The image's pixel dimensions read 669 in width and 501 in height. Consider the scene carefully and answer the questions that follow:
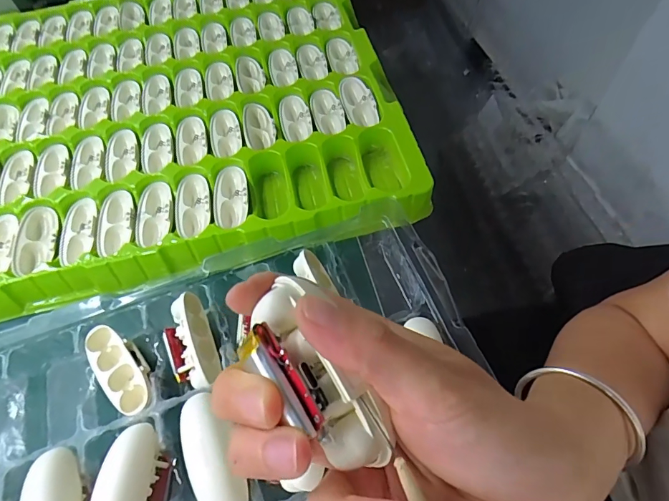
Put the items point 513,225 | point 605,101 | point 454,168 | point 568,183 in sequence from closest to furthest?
point 605,101 < point 568,183 < point 513,225 < point 454,168

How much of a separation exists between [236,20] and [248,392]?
467 millimetres

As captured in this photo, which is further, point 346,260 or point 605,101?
point 605,101

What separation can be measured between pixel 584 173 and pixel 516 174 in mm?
213

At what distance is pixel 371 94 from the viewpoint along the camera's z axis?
14.26 inches

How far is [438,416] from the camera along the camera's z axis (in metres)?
0.116

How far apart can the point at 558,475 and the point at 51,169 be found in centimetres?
42.7

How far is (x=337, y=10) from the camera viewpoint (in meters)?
0.448

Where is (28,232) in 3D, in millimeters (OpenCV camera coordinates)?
(-244, -14, 320)

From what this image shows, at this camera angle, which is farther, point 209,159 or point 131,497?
point 209,159

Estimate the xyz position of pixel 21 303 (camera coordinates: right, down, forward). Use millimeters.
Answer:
(-233, 39, 299)

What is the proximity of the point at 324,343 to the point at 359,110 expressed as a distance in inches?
11.61

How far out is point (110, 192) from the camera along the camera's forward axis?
334mm

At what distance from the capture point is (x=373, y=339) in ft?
0.384

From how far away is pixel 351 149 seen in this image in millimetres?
343

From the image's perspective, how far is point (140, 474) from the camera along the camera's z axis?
0.218 metres

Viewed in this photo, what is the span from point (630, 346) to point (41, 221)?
0.436 meters

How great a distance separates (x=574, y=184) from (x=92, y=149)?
81.5 cm

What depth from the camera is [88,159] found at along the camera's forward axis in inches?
14.00

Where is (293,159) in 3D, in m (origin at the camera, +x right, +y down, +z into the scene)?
(-0.036, -0.079, 0.350)

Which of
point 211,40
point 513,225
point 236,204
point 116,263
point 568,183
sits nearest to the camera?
point 116,263

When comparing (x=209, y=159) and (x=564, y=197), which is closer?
(x=209, y=159)

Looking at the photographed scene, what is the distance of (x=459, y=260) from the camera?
106.1 cm
